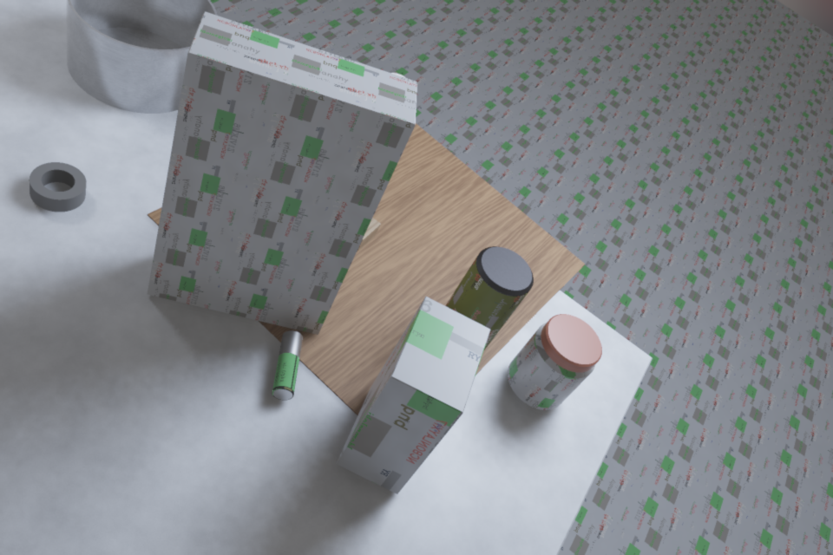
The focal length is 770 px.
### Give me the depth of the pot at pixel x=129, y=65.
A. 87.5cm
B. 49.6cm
A

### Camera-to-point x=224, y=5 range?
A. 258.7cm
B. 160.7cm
A

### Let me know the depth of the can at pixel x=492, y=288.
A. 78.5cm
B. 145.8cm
A

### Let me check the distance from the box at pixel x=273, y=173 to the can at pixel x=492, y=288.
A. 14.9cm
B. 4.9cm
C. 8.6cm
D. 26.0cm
D

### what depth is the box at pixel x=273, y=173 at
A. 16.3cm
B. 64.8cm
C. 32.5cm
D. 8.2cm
B

